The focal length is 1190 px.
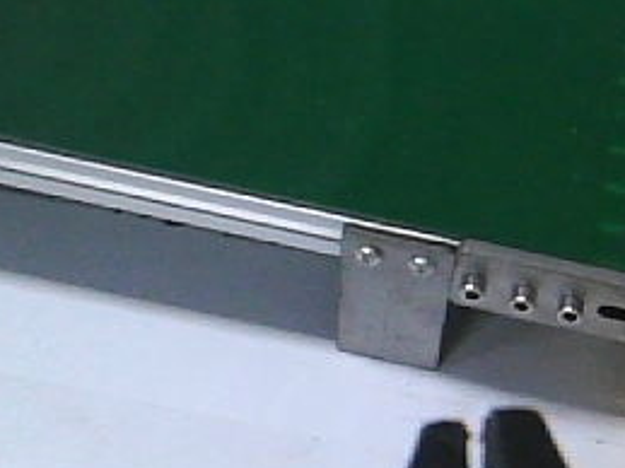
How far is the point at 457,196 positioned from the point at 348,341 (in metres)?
0.069

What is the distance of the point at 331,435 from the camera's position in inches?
14.64

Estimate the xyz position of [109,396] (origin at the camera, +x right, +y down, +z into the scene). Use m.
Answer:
(-0.061, 0.050, 0.380)

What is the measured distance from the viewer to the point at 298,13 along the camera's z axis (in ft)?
1.240

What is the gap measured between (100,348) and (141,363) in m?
0.014

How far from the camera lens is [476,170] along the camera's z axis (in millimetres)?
343

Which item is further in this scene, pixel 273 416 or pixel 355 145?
pixel 273 416

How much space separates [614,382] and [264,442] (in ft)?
0.373

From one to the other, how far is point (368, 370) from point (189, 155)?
0.305 feet

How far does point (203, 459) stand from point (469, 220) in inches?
4.31

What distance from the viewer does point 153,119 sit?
0.352m

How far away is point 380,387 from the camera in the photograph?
0.381 meters

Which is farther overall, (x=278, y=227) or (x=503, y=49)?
(x=503, y=49)

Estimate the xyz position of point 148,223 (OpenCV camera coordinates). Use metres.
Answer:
(-0.055, -0.004, 0.415)

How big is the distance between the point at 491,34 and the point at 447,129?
43 millimetres

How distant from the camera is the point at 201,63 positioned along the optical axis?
1.196ft

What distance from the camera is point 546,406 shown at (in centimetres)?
37.7

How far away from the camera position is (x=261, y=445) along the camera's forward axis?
0.370 m

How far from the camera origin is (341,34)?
37.3 centimetres

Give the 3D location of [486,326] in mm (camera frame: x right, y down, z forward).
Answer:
(58, 31, 393)

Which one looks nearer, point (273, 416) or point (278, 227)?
point (278, 227)
